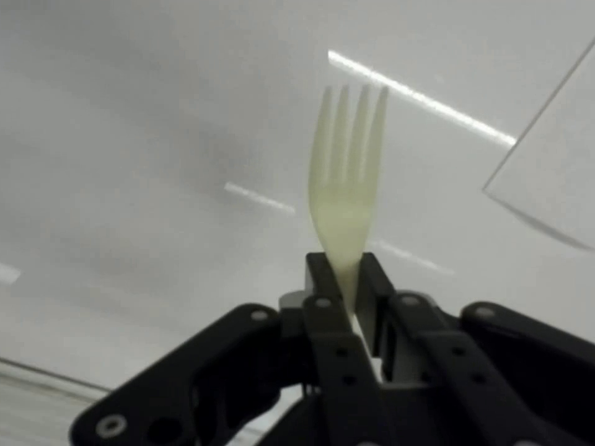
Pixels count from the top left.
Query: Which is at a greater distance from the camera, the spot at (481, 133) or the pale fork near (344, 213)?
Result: The spot at (481, 133)
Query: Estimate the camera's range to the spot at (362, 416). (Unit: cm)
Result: 7.8 cm
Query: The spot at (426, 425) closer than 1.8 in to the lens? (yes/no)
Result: No
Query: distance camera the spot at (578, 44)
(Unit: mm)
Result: 202 mm
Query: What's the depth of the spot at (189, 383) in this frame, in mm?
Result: 92 mm
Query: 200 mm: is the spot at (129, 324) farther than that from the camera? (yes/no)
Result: Yes
